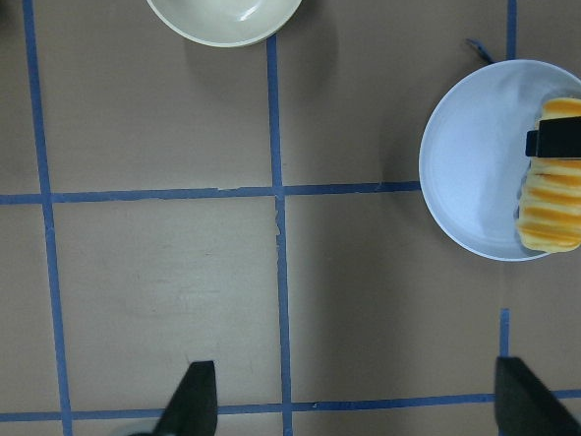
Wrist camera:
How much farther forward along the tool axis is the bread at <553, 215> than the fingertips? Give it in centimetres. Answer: Still 28 centimetres.
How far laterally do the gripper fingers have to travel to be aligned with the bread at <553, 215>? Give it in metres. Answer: It comes to 0.21 metres to the right.
